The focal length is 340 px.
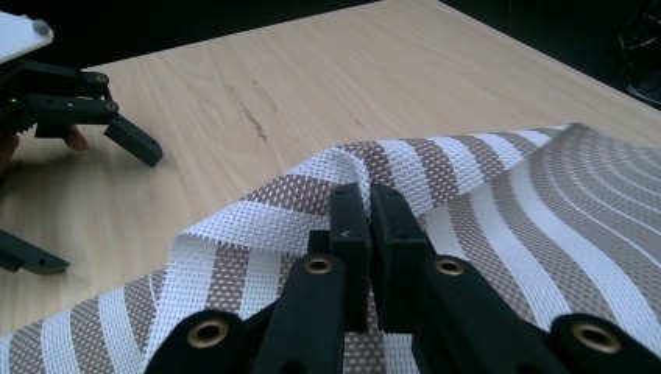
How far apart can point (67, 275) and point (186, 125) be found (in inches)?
5.65

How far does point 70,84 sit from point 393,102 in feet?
0.821

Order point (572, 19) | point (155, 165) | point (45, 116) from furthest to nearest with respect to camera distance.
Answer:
point (572, 19) > point (155, 165) > point (45, 116)

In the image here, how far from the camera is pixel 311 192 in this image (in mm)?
116

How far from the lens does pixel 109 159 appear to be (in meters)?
0.270

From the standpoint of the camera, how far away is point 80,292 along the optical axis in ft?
0.652

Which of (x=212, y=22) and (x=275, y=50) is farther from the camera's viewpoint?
(x=212, y=22)

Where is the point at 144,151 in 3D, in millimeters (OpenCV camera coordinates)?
(-140, -26, 254)

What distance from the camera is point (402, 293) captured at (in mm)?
73

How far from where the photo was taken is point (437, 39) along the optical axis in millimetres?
394

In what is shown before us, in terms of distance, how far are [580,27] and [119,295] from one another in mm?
1428

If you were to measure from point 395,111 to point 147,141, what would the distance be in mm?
204

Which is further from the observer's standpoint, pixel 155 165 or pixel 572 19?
pixel 572 19

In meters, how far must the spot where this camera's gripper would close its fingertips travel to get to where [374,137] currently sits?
0.176

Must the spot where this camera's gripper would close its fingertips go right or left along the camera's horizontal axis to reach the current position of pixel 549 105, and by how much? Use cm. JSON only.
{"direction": "right", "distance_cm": 19.6}

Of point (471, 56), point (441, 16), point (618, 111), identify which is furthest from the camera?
point (441, 16)

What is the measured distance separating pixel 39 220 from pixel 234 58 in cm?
23.3

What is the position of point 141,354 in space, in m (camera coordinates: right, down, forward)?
(-0.081, 0.072, 0.145)

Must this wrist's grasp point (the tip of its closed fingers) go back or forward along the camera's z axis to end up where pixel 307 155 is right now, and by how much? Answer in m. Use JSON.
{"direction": "forward", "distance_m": 0.154}

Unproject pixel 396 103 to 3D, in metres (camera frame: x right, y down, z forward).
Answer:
(0.061, -0.076, 0.310)

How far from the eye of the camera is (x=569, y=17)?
3.594 ft

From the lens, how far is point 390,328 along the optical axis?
0.242ft

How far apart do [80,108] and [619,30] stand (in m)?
1.428

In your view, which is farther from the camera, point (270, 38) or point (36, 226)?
point (270, 38)

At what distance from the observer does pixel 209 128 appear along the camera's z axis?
0.291 m

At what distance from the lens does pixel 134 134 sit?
0.811 feet

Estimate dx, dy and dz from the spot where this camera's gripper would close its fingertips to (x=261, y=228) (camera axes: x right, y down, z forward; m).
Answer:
(-0.031, 0.007, -0.002)
